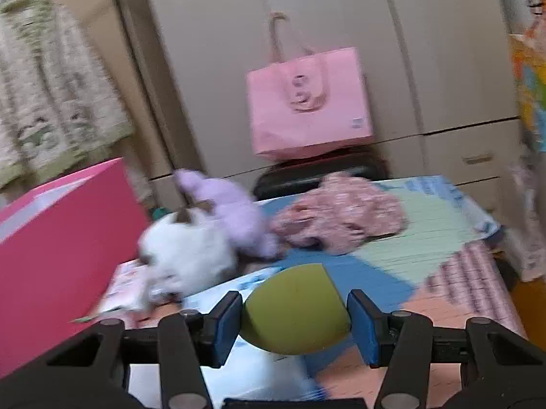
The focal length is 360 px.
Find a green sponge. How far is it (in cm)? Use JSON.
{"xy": [294, 314], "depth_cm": 13.6}
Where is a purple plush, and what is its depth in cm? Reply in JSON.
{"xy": [246, 226], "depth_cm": 28.7}
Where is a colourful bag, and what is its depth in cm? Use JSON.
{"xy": [308, 105], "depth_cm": 91.9}
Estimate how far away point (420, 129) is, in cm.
102.3
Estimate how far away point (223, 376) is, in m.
0.181
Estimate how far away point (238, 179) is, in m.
1.172
